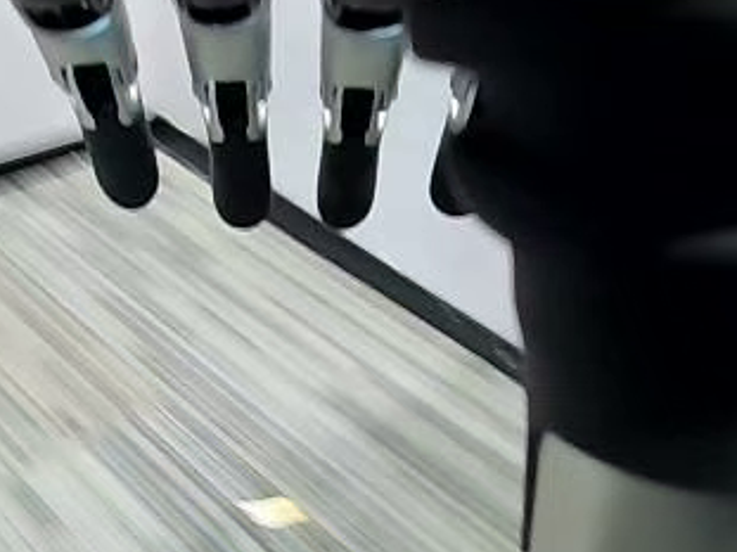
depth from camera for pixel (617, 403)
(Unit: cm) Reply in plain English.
It's about 5.6 centimeters away.
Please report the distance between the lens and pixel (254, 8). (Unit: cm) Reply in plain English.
Close to 15.5 centimeters.
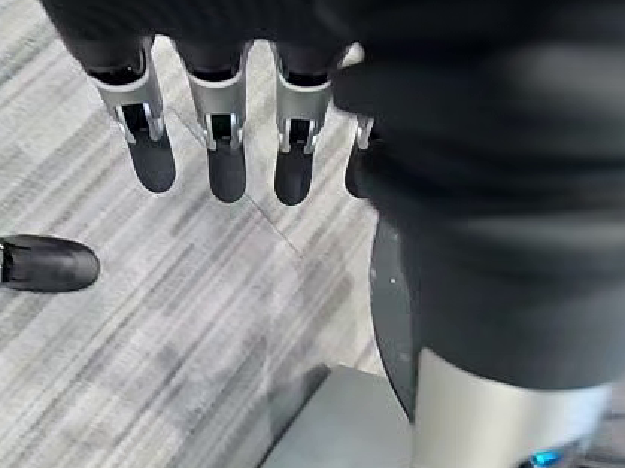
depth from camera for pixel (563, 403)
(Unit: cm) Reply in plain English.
It's about 6.8 centimeters away.
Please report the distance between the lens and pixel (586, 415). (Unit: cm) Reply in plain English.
Close to 7.2 centimeters.
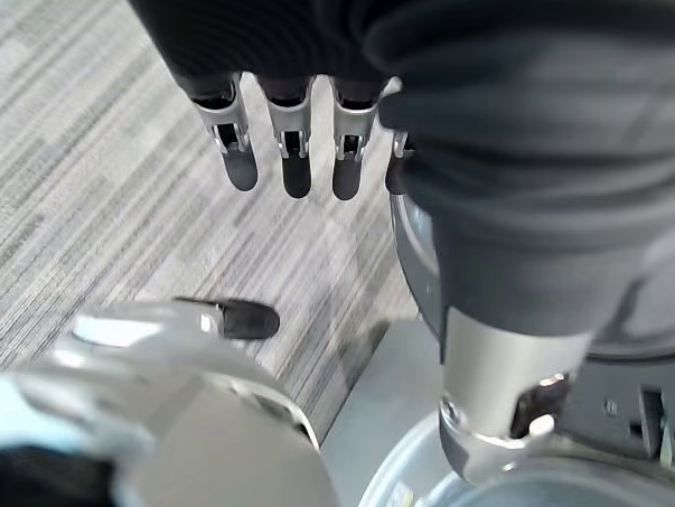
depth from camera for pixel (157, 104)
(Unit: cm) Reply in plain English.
It's about 56.3 centimeters away.
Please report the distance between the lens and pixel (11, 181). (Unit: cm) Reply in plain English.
Close to 48.7 centimeters.
